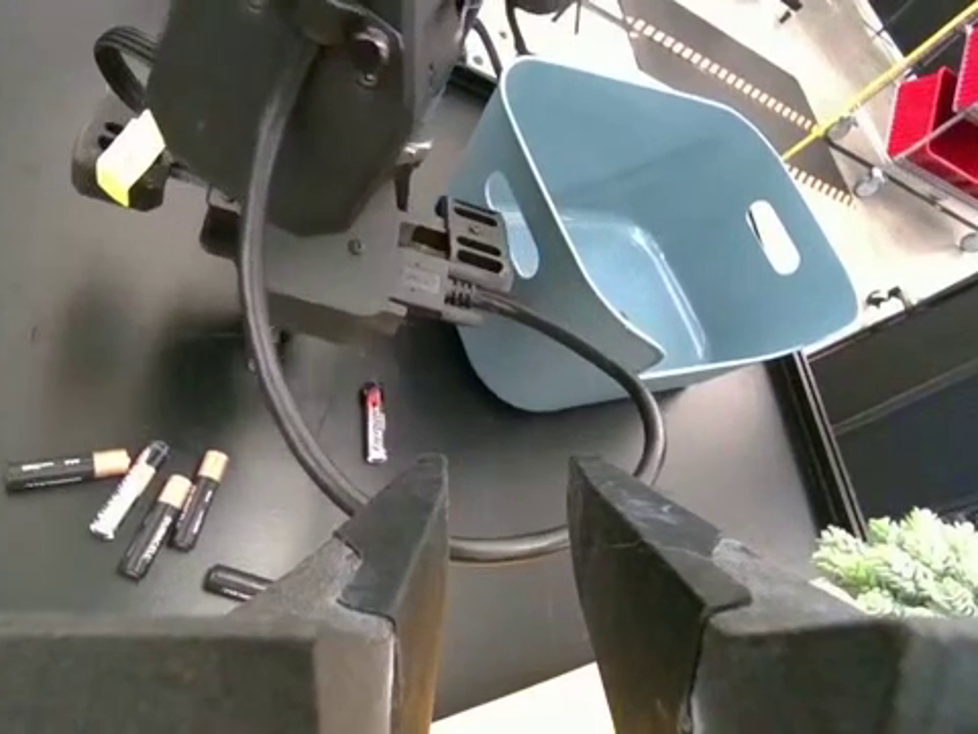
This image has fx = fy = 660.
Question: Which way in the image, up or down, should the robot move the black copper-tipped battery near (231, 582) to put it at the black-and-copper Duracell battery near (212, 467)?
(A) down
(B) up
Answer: B

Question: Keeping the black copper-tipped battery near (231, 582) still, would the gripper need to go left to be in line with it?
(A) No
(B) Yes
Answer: B

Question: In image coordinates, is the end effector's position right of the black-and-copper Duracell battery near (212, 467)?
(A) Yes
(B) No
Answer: A

